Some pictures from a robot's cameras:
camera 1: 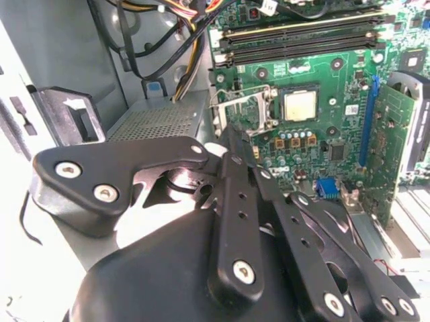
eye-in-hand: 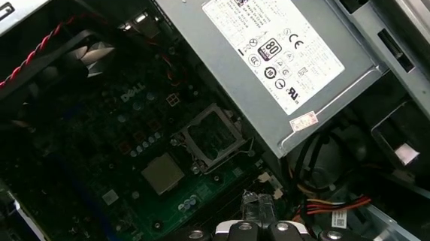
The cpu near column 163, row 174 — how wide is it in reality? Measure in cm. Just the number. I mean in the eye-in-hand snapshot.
3.3
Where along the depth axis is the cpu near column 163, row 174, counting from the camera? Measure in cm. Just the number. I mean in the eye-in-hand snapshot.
29.4
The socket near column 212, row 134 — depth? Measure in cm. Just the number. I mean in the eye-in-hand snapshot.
29.9
